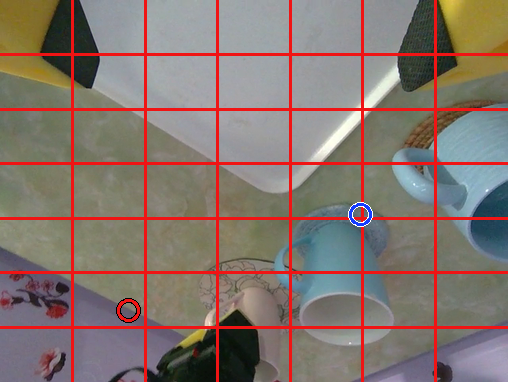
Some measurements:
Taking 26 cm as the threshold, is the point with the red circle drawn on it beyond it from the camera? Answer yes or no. Yes.
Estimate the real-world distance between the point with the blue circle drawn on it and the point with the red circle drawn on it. 49.7 cm.
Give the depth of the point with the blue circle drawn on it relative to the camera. 34.1 cm.
